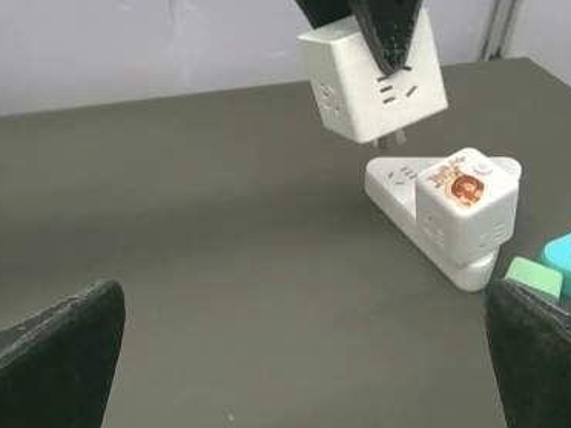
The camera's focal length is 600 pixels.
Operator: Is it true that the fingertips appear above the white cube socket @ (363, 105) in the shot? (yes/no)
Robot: No.
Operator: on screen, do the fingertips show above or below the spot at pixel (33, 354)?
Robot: Above.
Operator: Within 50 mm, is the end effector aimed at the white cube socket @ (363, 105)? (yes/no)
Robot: No.
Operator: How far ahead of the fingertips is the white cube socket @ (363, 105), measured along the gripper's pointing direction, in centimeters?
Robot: Roughly 18.3 cm.
